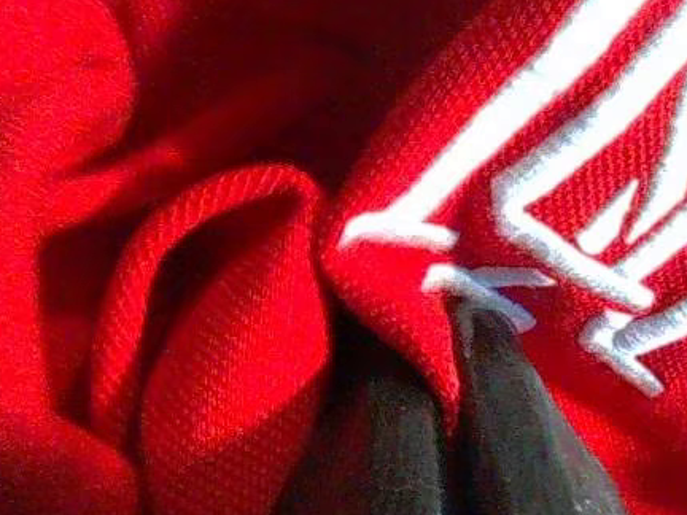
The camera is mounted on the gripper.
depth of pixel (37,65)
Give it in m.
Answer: Looks like 0.073 m.
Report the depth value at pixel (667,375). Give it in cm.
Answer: It's 9.4 cm away.
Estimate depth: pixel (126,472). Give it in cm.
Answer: I'd say 6.8 cm.
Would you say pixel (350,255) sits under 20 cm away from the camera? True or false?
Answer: true
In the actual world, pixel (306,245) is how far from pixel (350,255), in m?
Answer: Around 0.005 m.
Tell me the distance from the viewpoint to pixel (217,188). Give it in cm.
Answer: It's roughly 6.8 cm from the lens.
